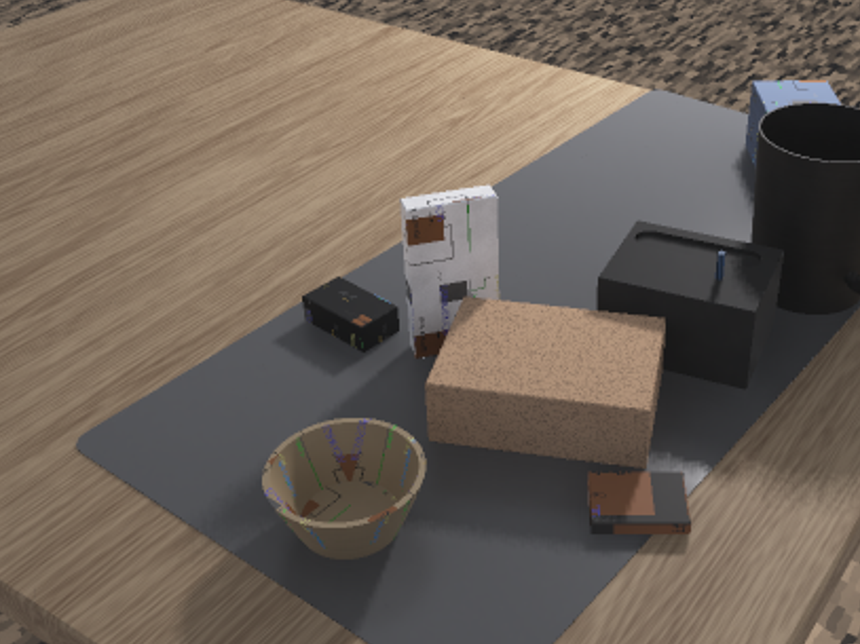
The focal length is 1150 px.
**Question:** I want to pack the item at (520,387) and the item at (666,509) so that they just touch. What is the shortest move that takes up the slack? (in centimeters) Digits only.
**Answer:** 1.0

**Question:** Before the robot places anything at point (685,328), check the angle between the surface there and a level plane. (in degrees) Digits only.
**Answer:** 90

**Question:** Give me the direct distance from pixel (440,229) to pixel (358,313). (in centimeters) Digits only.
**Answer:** 9.3

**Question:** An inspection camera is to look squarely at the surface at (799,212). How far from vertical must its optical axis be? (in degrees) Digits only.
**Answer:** 87

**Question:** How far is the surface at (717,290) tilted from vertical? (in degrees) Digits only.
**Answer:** 89

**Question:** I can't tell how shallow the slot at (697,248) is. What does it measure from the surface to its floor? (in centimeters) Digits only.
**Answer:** 0.4

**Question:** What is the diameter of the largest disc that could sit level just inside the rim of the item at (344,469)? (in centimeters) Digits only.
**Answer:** 7.6

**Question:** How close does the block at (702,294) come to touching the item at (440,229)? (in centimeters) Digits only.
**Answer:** 6.2

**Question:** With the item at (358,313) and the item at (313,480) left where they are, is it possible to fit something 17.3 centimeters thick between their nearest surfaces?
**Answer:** no

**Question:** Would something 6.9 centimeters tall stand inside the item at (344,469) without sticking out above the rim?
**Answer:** no

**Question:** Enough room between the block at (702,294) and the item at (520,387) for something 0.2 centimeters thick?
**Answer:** yes

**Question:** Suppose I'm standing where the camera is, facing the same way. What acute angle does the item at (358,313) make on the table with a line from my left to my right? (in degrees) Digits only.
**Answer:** 44

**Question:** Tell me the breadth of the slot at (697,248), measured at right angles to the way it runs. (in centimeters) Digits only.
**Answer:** 2.0

